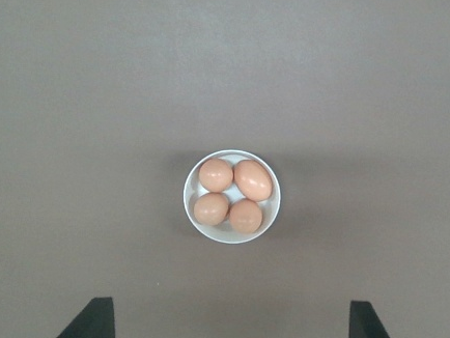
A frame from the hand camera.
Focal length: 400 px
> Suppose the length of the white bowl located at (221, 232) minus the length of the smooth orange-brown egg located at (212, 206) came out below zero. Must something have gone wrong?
yes
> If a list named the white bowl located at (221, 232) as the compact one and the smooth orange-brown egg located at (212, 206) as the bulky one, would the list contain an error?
yes
